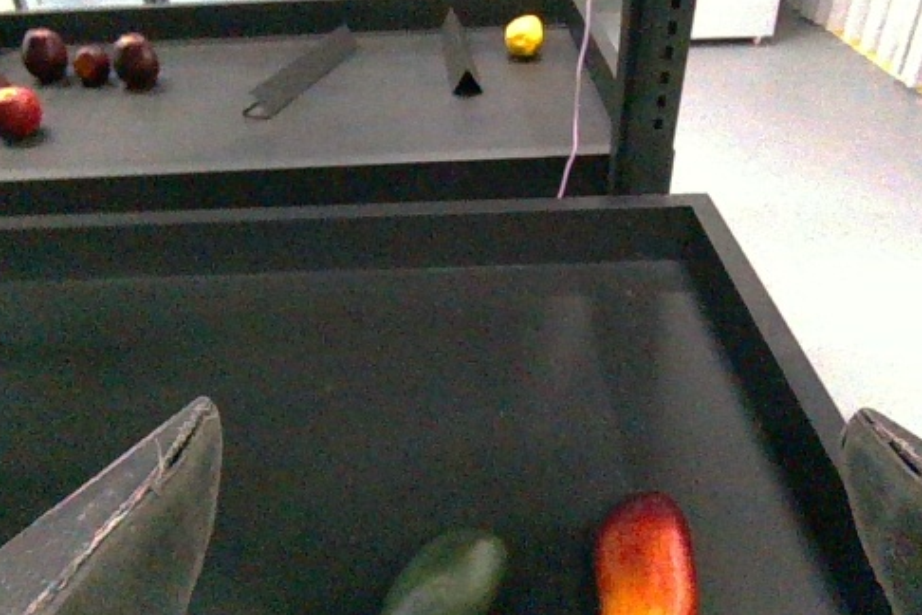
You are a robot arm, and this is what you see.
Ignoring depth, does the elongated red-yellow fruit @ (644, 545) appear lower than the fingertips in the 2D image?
Yes.
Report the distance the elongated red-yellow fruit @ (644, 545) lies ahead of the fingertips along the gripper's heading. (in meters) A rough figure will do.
Moving straight along its axis, the tool tip reaches the level of the elongated red-yellow fruit @ (644, 545) after 0.25 meters.
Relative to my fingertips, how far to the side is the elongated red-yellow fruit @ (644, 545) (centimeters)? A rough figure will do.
Lining my fingers up with the elongated red-yellow fruit @ (644, 545) takes a sideways move of 10 centimeters right.
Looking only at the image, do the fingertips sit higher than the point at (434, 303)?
No.
